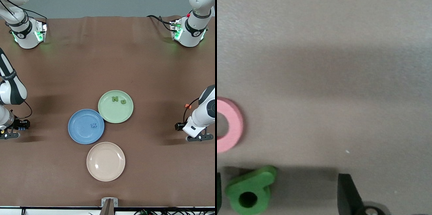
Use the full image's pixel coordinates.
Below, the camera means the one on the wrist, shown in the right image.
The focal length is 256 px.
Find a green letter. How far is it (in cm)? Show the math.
Position in the image: (250, 191)
Opposite edges: (247, 172), (262, 212)
Size in pixels = sqrt((262 - 247)^2 + (212 - 172)^2) = 43 px
Real size: about 2.6 cm
Distance = focal length * real size / size in pixels = 256 * 2.6 / 43 = 15.5 cm
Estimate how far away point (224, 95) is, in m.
0.152
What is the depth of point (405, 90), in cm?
14.8
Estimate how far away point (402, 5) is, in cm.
14.0
